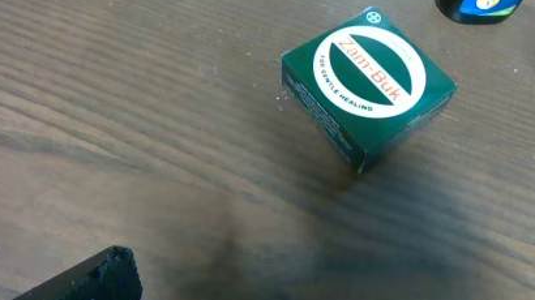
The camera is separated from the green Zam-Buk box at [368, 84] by 20.5 cm.
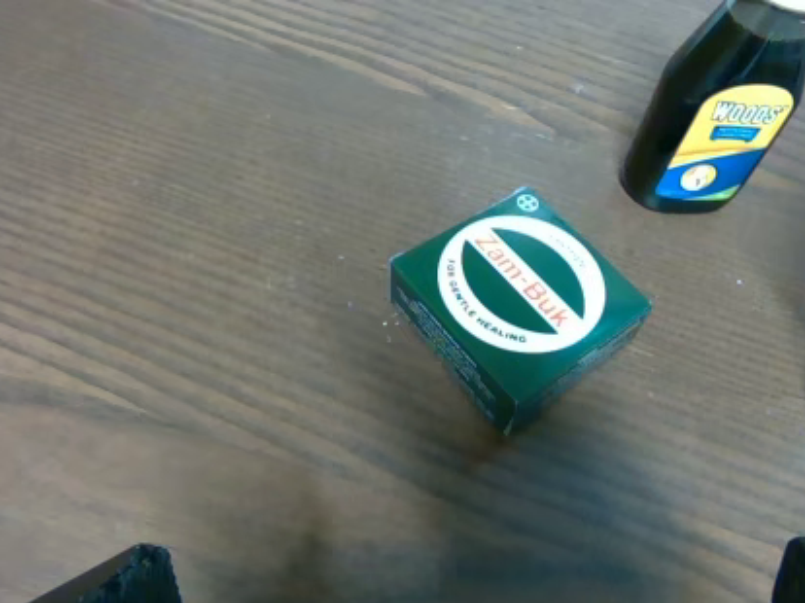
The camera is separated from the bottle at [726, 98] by 22.2 cm.
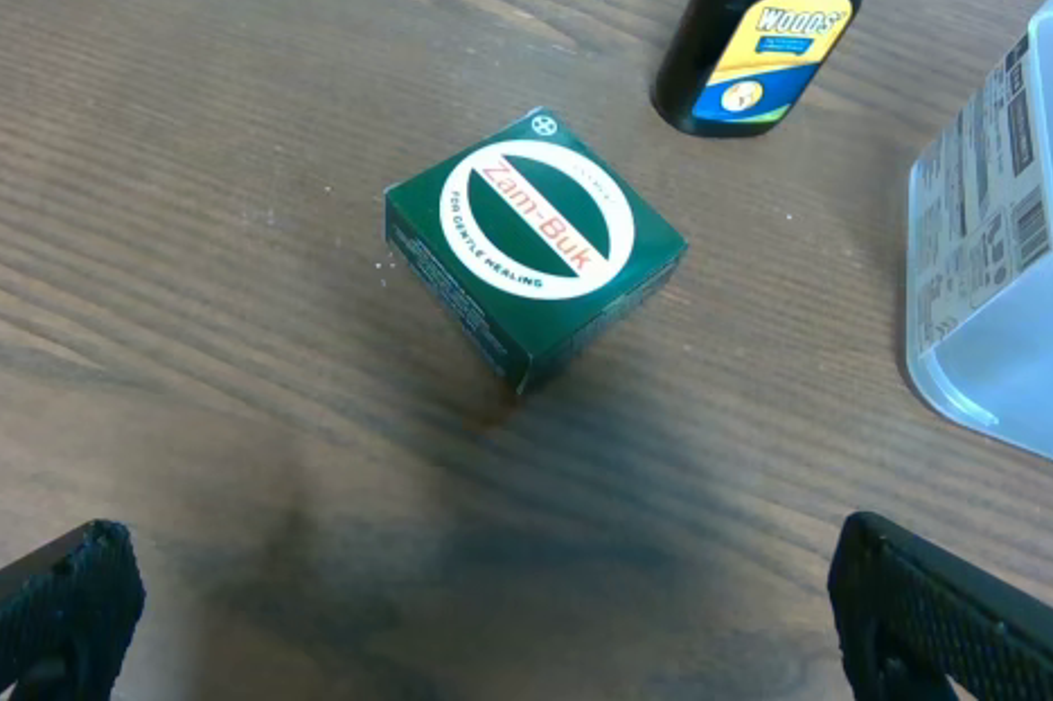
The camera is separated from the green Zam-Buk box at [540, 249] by 20.4 cm.
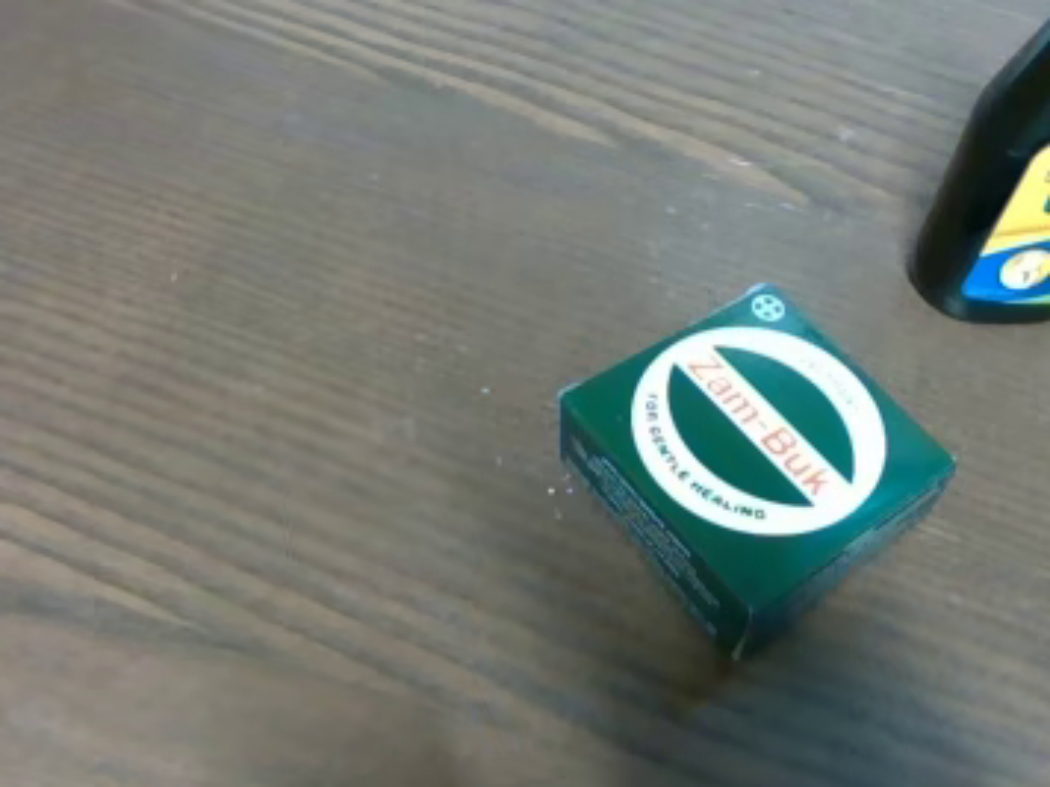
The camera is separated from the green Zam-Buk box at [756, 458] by 20.5 cm.
